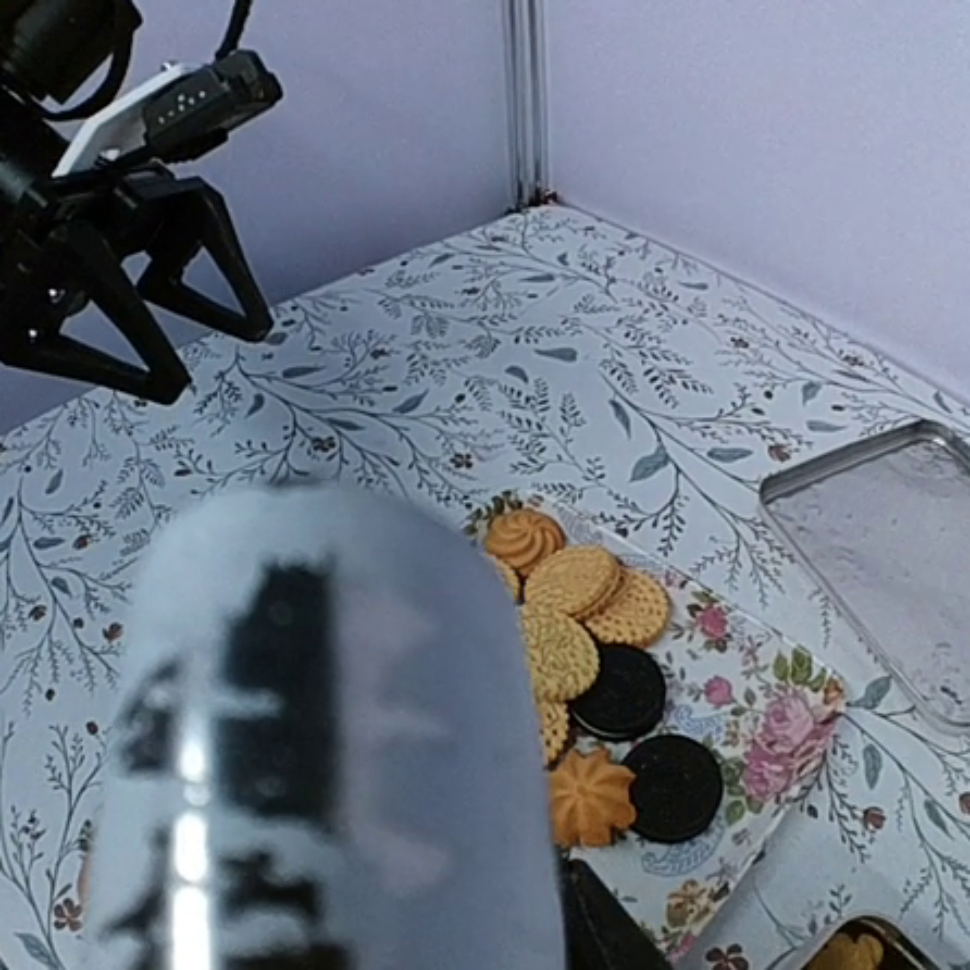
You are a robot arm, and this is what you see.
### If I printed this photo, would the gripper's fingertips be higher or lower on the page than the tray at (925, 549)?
lower

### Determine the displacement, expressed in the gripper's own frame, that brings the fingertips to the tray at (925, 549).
304 mm right, then 78 mm down, then 245 mm forward

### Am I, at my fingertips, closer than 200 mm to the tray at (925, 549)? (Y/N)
N

